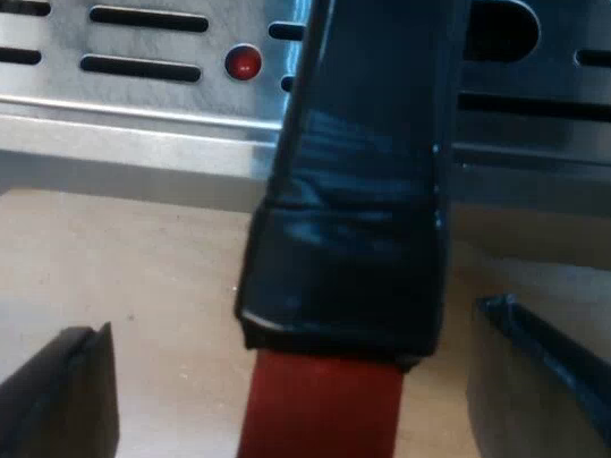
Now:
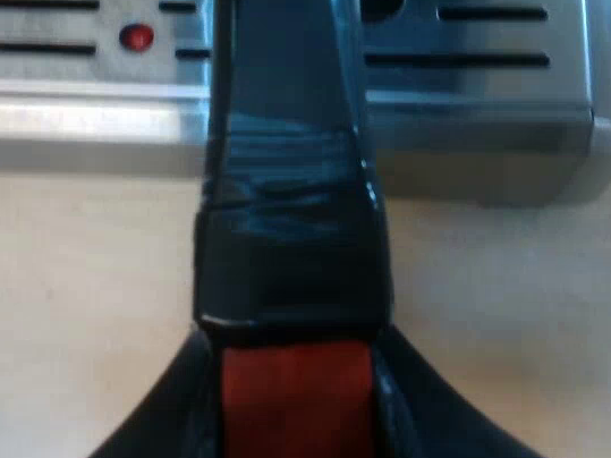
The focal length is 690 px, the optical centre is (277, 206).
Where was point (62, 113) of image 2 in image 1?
[160, 138]
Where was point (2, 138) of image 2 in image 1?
[97, 159]
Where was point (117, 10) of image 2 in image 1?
[225, 33]
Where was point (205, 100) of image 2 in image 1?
hidden
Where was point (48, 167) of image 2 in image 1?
[139, 187]
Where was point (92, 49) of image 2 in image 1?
[196, 74]
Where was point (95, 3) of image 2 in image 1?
[203, 24]
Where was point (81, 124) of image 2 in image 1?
[178, 150]
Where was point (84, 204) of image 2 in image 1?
[170, 223]
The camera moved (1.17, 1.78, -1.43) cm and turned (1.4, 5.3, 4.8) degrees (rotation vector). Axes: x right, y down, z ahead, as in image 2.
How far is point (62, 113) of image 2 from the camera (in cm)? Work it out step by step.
In image 1: (160, 138)
Lens distortion: small
Without the rotation = (160, 138) rotated by (-1.4, -5.3, -4.8) degrees = (89, 167)
Shift in y = 167 - 113 = 54 px
Pixels from centre = 167 - 206 = -39 px
Depth = (focal length * move down - pixels from centre * move ahead) / shift = (690 * 1.78 - (-39) * (-1.43)) / 54 = (1228.2 - 55.77) / 54 = 1172.43 / 54 = 21.7 cm
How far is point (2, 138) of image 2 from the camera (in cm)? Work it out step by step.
In image 1: (97, 159)
Lens distortion: small
Without the rotation = (97, 159) rotated by (-1.4, -5.3, -4.8) degrees = (25, 193)
Shift in y = 193 - 138 = 55 px
Pixels from centre = 193 - 206 = -13 px
Depth = (focal length * move down - pixels from centre * move ahead) / shift = (690 * 1.78 - (-13) * (-1.43)) / 55 = (1228.2 - 18.59) / 55 = 1209.61 / 55 = 22.0 cm
